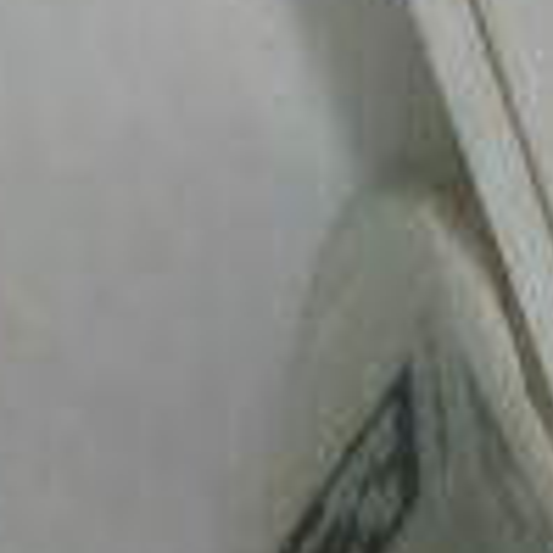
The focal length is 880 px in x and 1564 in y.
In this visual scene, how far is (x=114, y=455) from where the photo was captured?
15.6 centimetres

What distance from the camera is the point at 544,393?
12.4cm

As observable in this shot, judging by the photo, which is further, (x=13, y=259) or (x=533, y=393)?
(x=13, y=259)

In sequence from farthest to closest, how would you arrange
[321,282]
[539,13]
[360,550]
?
1. [321,282]
2. [539,13]
3. [360,550]

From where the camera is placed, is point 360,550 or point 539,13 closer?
point 360,550

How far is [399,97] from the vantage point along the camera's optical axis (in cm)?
14.3

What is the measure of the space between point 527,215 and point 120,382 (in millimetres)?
72

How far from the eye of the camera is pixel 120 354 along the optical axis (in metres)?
0.15

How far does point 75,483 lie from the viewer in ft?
0.52

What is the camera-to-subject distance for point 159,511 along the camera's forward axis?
0.16m

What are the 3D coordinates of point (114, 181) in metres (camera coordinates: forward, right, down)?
(0.149, -0.026, -0.009)

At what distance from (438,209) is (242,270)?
1.31 inches

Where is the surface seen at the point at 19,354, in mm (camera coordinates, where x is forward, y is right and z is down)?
(155, -43, 8)

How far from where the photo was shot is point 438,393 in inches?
3.42

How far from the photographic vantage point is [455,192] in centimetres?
14.4

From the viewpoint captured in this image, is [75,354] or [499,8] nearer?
[499,8]

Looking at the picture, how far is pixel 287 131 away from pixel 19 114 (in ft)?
0.14

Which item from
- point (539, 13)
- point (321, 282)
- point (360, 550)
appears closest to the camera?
point (360, 550)

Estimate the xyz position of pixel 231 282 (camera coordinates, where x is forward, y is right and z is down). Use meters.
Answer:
(0.149, -0.007, 0.001)

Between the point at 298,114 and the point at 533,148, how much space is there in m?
0.04

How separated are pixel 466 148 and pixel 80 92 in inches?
2.52

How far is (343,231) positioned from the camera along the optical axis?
14.4cm
